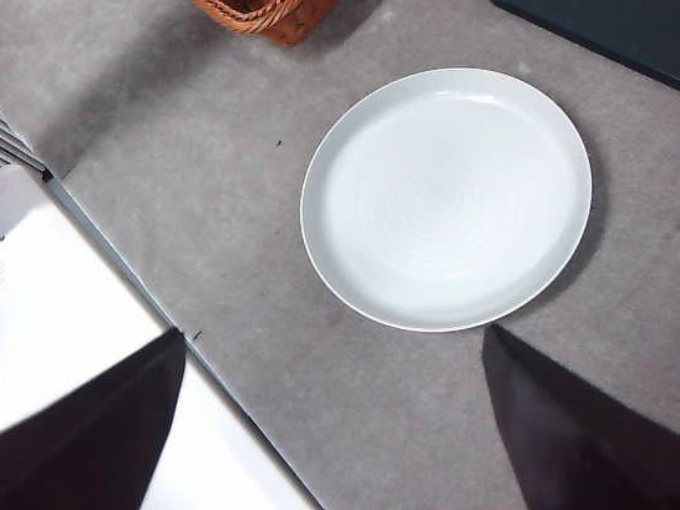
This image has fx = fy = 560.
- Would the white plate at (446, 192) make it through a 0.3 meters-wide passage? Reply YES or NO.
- YES.
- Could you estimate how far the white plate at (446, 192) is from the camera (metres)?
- Its depth is about 0.374 meters.
